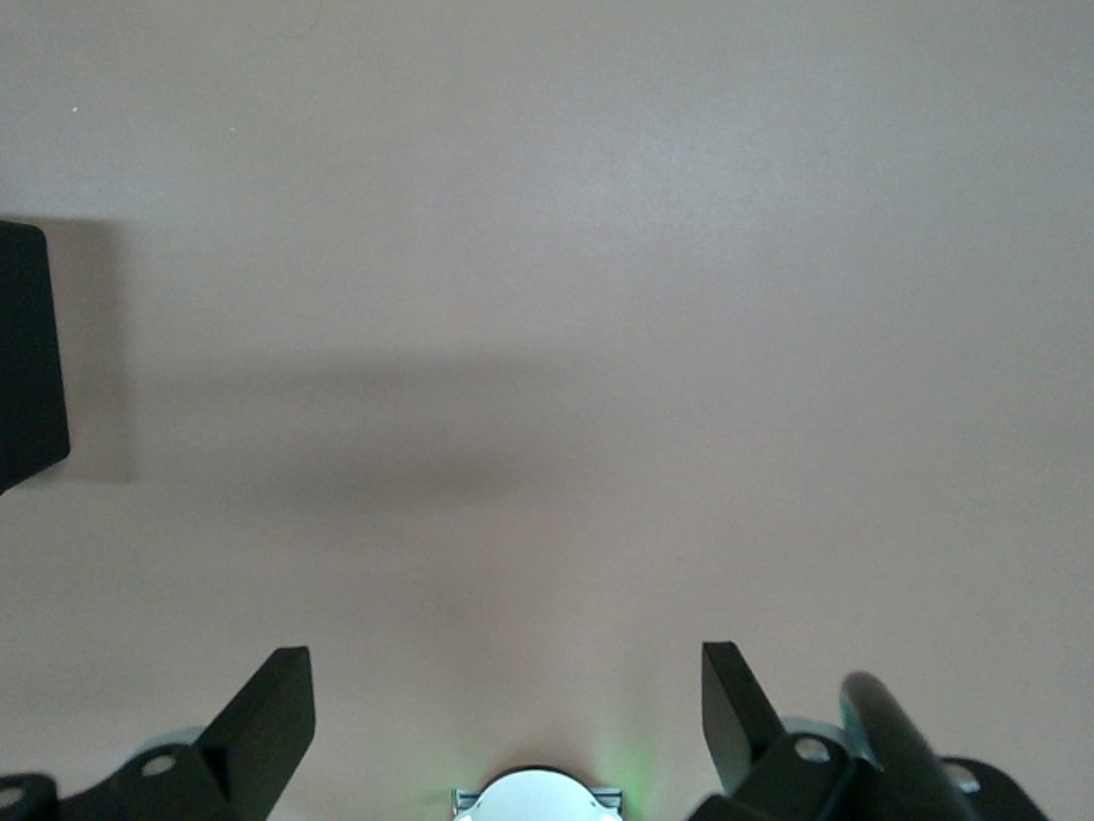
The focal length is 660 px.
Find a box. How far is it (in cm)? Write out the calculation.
Pixel: (26, 368)
Edges: (35, 226), (35, 474)
Apparent size = 474 - 226 = 248 px
Real size ≈ 22.2 cm
Depth = focal length × real size / apparent size = 660 × 22.2 / 248 = 59.1 cm
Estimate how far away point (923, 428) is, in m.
0.622
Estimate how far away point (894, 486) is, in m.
0.636
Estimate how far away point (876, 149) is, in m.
0.568
